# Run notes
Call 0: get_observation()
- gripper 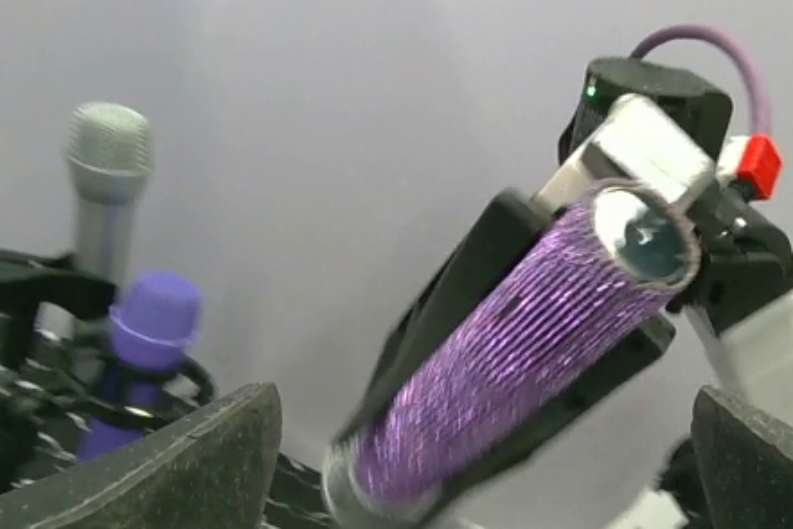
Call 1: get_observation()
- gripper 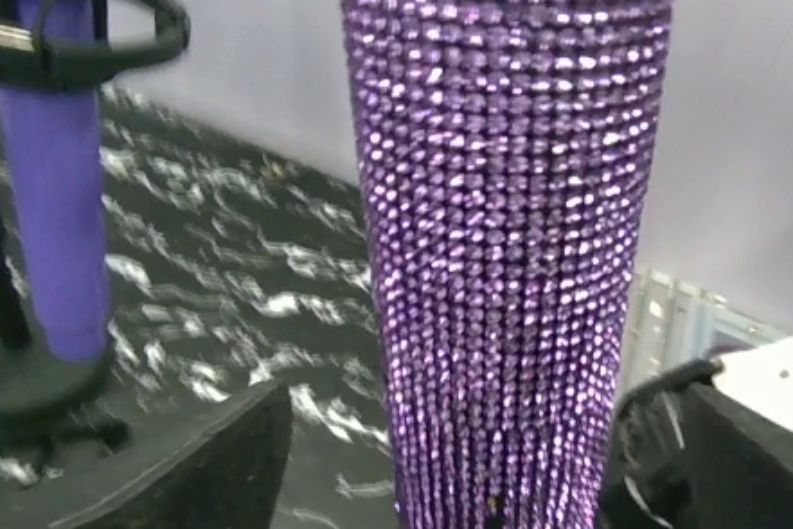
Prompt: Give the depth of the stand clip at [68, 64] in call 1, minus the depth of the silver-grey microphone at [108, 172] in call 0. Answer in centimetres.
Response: -19.6 cm.

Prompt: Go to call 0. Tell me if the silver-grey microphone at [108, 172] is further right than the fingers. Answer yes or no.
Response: No.

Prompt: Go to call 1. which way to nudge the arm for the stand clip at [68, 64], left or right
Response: Left.

